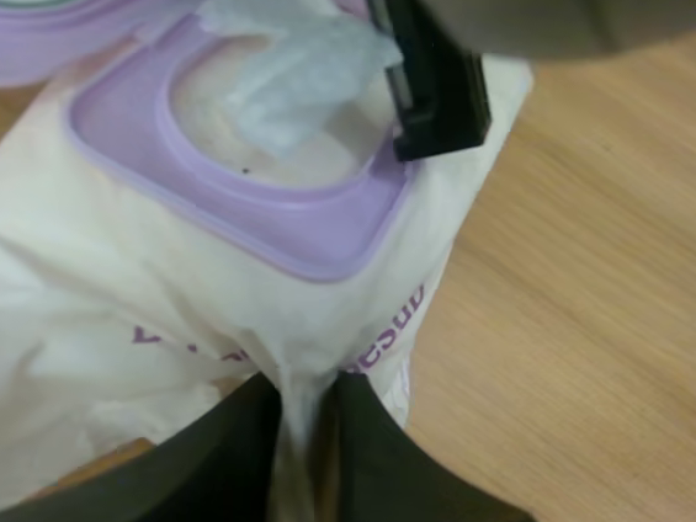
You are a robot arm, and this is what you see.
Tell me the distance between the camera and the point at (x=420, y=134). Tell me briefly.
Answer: 4.7 inches.
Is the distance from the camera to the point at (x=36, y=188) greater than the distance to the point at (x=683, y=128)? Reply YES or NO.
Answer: NO
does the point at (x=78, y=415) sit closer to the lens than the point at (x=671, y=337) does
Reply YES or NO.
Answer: YES
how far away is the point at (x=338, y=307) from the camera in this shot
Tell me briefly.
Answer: Somewhere near 4.4 inches.
